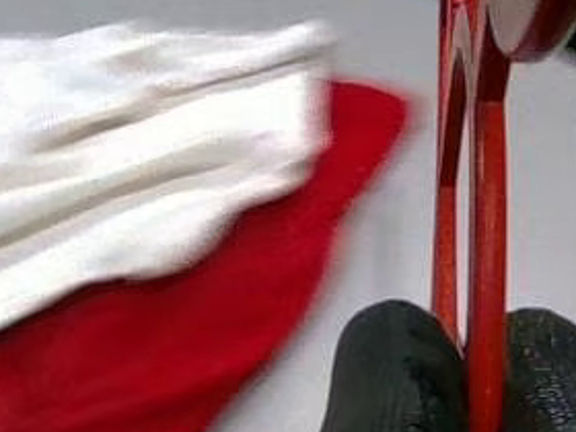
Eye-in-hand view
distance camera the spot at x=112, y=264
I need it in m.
0.305 m
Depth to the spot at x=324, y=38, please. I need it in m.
0.473 m
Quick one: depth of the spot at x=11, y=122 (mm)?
407 mm
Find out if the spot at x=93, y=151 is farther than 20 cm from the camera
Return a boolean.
true
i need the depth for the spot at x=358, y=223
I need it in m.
0.335 m
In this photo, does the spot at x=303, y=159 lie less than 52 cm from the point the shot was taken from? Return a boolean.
true
